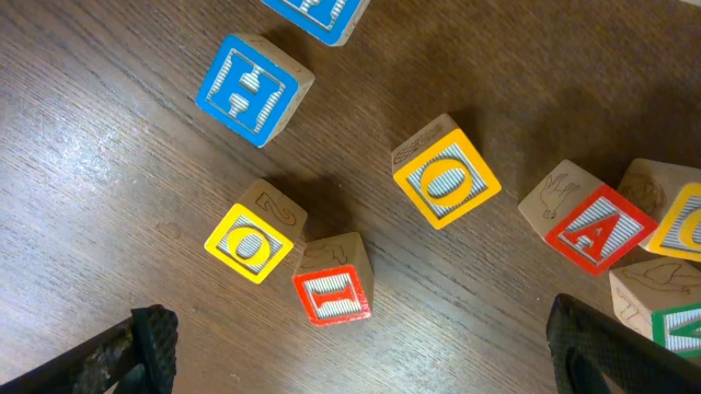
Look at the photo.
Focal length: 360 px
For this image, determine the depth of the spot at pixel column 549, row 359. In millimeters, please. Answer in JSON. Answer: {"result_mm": 87}
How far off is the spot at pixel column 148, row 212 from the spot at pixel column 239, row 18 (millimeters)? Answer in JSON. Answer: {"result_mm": 111}
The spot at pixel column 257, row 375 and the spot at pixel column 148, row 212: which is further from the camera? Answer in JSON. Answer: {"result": "spot at pixel column 257, row 375"}
